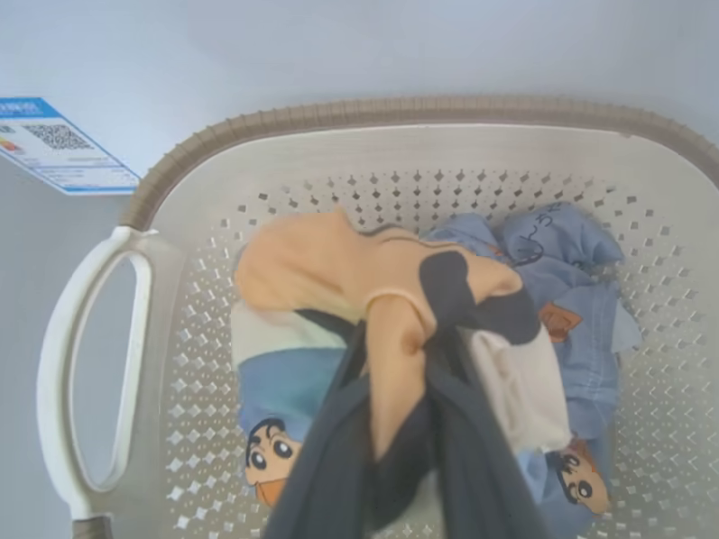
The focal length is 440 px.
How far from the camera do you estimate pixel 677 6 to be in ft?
0.47

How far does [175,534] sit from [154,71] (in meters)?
0.20

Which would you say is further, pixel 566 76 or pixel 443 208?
pixel 443 208

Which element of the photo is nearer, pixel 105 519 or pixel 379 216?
pixel 105 519

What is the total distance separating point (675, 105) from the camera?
19.8 cm

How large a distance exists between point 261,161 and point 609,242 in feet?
0.68

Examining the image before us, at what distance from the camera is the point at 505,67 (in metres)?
0.18

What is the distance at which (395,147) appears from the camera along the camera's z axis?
0.726 feet

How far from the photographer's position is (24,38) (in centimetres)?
18.1

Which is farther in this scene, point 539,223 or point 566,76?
point 539,223

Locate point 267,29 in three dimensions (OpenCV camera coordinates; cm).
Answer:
(-3.6, -9.4, 17.2)

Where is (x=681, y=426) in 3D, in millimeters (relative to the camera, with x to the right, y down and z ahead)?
(169, 84, 219)

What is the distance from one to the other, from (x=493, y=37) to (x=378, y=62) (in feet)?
0.16

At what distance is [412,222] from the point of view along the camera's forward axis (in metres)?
0.29

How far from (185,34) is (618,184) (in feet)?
0.71

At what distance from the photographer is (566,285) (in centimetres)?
24.5

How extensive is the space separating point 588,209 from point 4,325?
40.9 cm

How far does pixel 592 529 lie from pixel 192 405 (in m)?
0.22

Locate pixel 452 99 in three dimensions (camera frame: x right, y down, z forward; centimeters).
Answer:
(4.3, -8.1, 20.3)

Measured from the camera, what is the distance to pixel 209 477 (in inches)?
9.04

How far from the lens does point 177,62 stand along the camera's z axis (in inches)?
7.59
